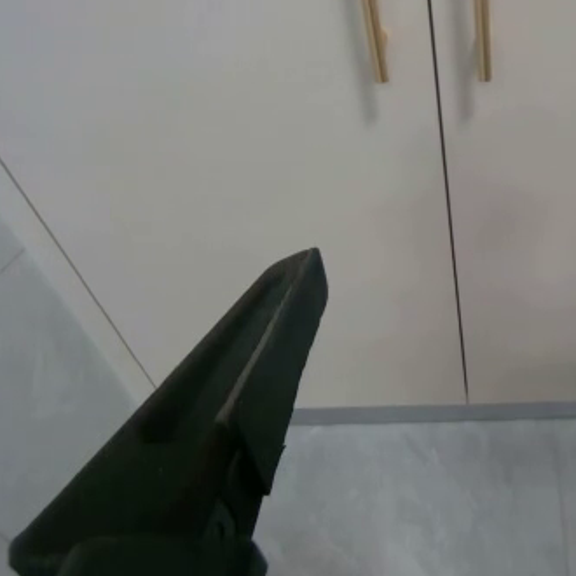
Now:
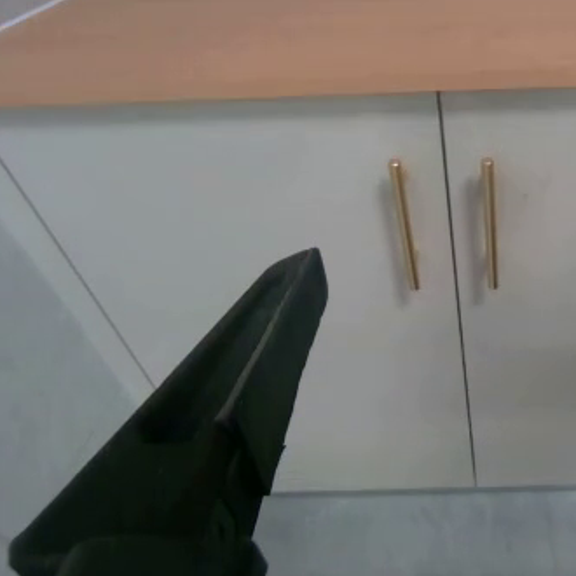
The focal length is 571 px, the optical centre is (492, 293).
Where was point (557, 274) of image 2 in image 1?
[567, 71]
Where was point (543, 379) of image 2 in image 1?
[549, 242]
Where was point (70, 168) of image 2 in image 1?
out of view
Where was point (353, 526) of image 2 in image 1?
[325, 456]
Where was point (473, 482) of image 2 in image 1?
[465, 397]
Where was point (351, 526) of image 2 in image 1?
[323, 456]
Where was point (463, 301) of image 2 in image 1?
[447, 114]
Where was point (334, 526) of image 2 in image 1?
[303, 456]
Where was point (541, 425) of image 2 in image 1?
[546, 312]
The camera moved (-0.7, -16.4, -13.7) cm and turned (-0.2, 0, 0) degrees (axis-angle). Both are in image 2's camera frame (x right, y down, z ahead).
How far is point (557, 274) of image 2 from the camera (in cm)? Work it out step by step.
Match in image 1: (567, 71)
Lens distortion: small
Without the rotation = (567, 71) rotated by (0.2, 0, 0) degrees = (567, 69)
Parallax in y = 69 - 274 = -205 px
Pixels from centre = 69 - 293 = -224 px
Depth = (focal length * move down - pixels from centre * move ahead) / parallax = (571 * (-16.4) - (-224) * (-13.7)) / (-205) = (-9364.4 - 3068.8) / (-205) = -12433.2 / (-205) = 60.6 cm
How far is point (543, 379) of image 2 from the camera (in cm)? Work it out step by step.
Match in image 1: (549, 242)
Lens distortion: small
Without the rotation = (549, 242) rotated by (0.2, 0, 0) degrees = (549, 240)
Parallax in y = 240 - 379 = -139 px
Pixels from centre = 240 - 293 = -53 px
Depth = (focal length * move down - pixels from centre * move ahead) / parallax = (571 * (-16.4) - (-53) * (-13.7)) / (-139) = (-9364.4 - 726.1) / (-139) = -10090.5 / (-139) = 72.6 cm
